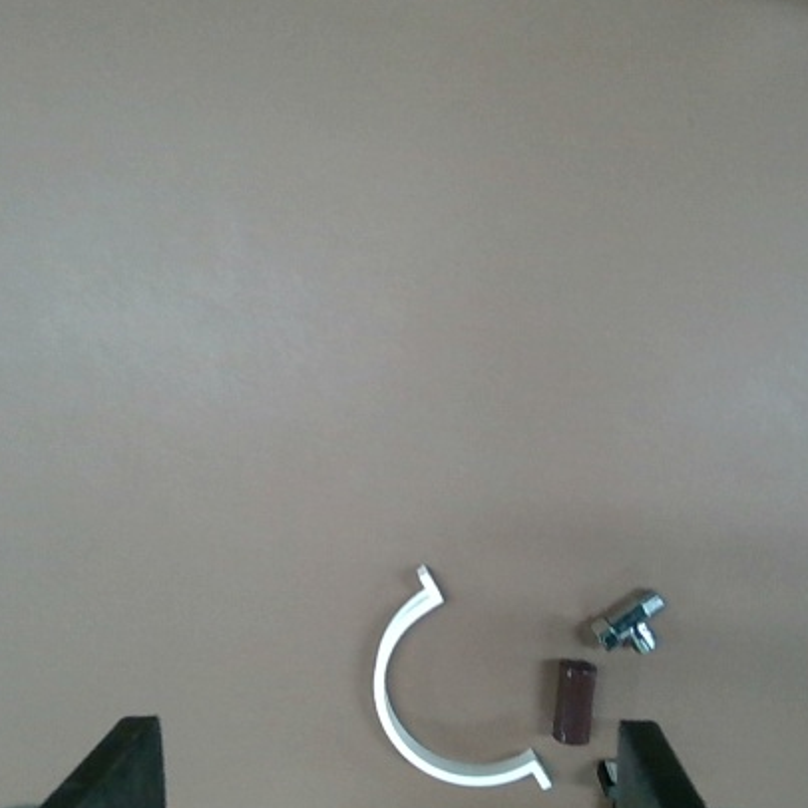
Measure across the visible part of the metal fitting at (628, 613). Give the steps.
Actual span ≈ 4.2 cm
Opposite edges: (625, 643), (631, 592)
Span in pixels = sqrt((631 - 625)^2 + (643 - 592)^2) = 51 px
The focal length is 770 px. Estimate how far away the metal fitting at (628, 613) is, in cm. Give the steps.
Depth = focal length * actual span / span in pixels = 770 * 4.2 / 51 = 63.4 cm
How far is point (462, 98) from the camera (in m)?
0.58
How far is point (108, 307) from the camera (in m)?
0.58
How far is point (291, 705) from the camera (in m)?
0.61
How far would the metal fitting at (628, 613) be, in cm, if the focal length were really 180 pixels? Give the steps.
Depth = focal length * actual span / span in pixels = 180 * 4.2 / 51 = 14.8 cm
